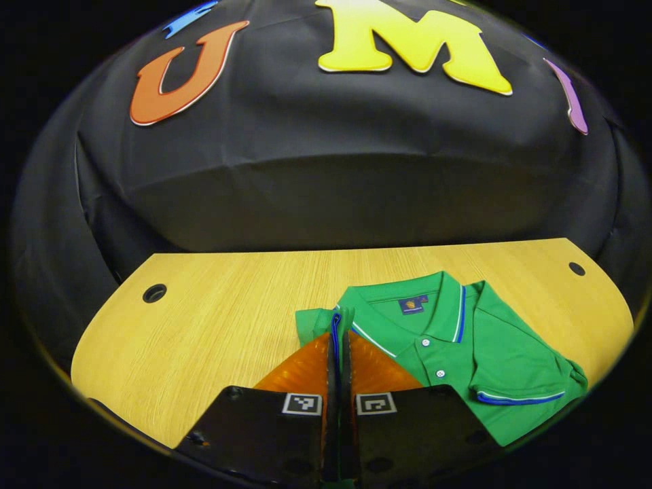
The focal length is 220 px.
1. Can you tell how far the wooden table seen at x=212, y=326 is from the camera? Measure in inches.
Approximately 8.5 in.
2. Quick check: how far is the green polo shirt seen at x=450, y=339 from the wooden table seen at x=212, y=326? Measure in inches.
Approximately 10.2 in.
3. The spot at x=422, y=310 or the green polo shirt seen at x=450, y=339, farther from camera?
The spot at x=422, y=310.
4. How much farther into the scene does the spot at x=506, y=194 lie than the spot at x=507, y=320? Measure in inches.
Approximately 4.2 in.
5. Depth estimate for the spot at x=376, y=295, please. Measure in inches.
Approximately 9.5 in.
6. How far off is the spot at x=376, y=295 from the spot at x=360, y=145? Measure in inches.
Approximately 8.6 in.
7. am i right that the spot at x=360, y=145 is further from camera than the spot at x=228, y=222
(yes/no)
No.
